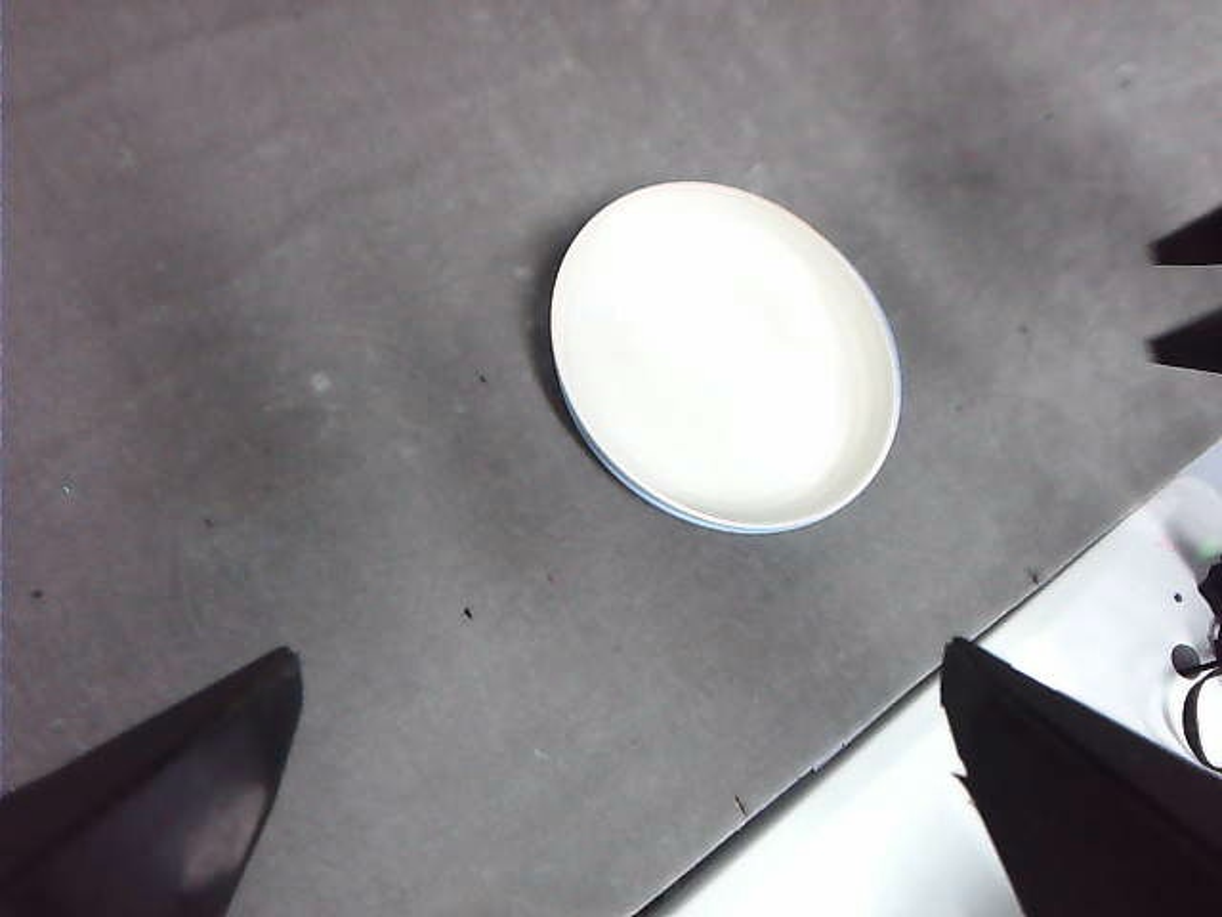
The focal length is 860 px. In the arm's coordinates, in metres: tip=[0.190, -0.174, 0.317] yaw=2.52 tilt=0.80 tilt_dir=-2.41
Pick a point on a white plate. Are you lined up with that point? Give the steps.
White plate: pixel (728, 363)
Spot straight below the gripper: (484, 791)
Error right in the picture ≈ 0.120 m
Error up in the picture ≈ 0.222 m
Picture right, in the arm's axes = (cos(yaw), sin(yaw)) = (cos(2.52), sin(2.52)) = (-0.813, 0.582)
Picture up, in the arm's axes = (-sin(yaw), cos(yaw)) = (-0.582, -0.813)
Move = error right * picture right + error up * picture up = 0.120 * (-0.813, 0.582) + 0.222 * (-0.582, -0.813) = (-0.227, -0.111) m
Goal = tip + move = (0.190, -0.174) + (-0.227, -0.111) = (-0.037, -0.285) m
Distance to move = sqrt((-0.227)^2 + (-0.111)^2) = 0.253 m
Lined up (within 0.02 m)? 0.253 >= 0.02, so no
